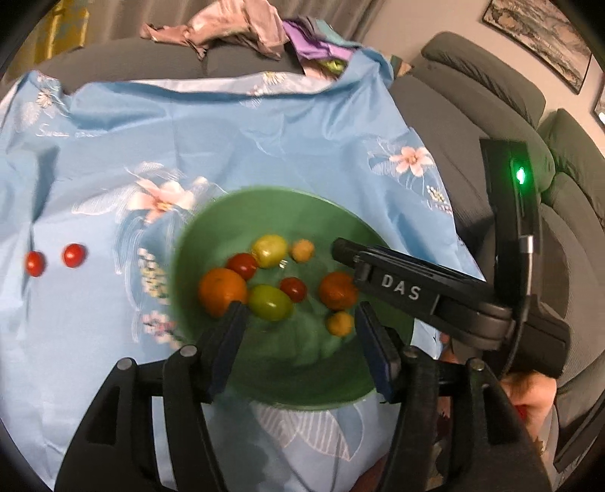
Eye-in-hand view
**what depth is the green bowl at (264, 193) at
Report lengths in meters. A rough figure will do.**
0.23 meters

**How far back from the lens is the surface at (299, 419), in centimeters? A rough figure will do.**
16 centimeters

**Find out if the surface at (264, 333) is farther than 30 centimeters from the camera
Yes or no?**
no

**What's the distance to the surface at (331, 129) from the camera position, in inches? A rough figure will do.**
22 inches

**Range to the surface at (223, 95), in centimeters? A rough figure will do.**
42 centimeters

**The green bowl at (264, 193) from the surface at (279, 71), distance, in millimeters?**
466 millimeters

